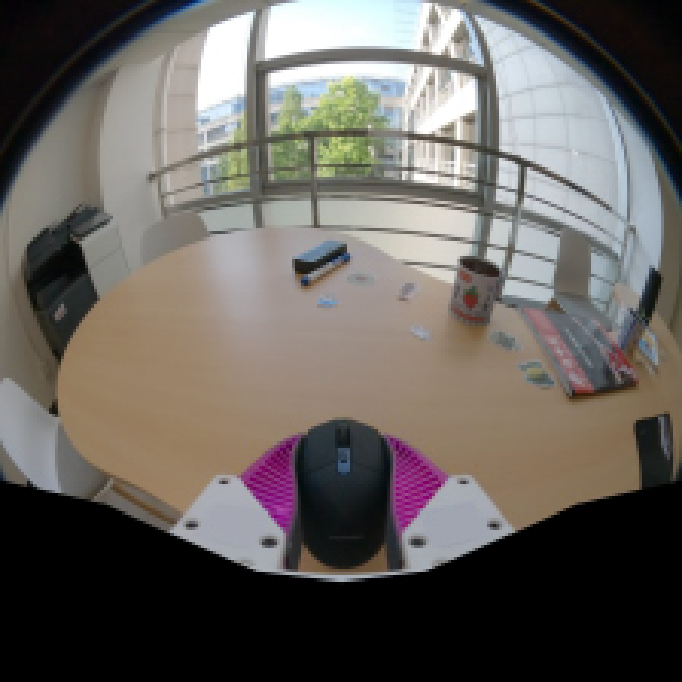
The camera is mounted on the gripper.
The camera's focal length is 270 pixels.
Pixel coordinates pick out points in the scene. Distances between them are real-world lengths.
The vector from the spot at (266, 409) to the spot at (333, 153) has a length of 1.595m.
The scene depth at the spot at (516, 464) is 0.196m.
Seen from the camera, of the spot at (254, 199) and the spot at (266, 409) the further one is the spot at (254, 199).
From where the picture was taken, the spot at (333, 153) is about 1.318m away.
Relative to the camera, the spot at (144, 458) sits at a depth of 0.200m.
Ranking the spot at (284, 168) and the spot at (333, 497) by depth, the farther comes out as the spot at (284, 168).
The 3D distance between the spot at (144, 458) and the spot at (333, 497) comes to 0.235m.
